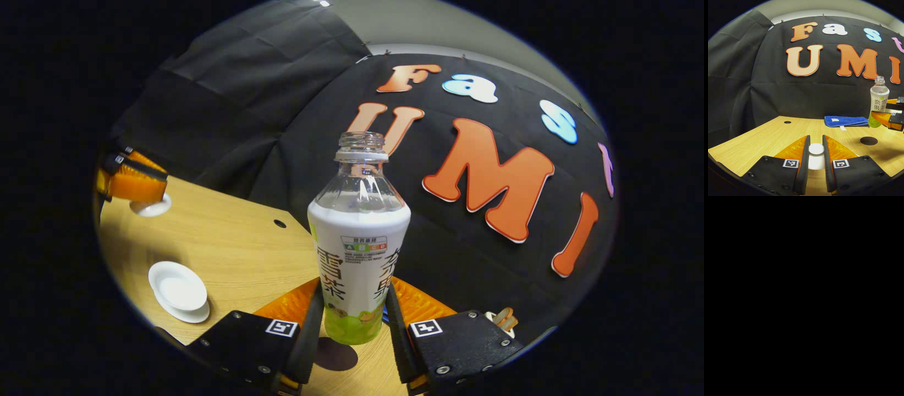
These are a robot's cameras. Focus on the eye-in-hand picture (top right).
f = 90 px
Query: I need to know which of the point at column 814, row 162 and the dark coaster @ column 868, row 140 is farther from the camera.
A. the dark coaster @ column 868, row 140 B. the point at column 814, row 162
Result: A.
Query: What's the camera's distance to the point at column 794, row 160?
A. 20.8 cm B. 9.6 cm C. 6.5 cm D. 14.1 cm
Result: C.
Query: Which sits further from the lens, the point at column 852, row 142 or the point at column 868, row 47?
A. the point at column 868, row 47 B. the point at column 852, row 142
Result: A.
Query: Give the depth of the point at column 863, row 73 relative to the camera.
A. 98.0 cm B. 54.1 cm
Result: B.
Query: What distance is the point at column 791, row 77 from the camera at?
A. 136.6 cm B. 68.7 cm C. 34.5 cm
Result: B.
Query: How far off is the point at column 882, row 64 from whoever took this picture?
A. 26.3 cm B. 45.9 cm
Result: B.
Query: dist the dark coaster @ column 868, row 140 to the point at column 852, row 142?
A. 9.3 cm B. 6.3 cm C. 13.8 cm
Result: A.
